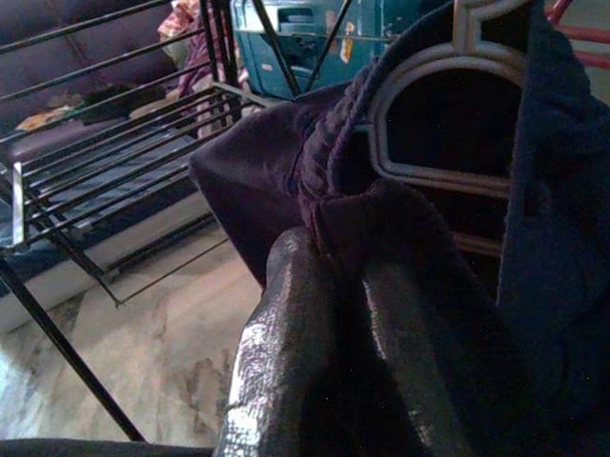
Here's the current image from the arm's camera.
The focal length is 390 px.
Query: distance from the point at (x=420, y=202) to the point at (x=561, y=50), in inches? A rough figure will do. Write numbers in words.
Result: three inches
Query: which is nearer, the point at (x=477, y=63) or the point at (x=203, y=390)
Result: the point at (x=477, y=63)
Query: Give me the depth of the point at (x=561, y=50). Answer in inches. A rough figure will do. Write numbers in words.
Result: five inches
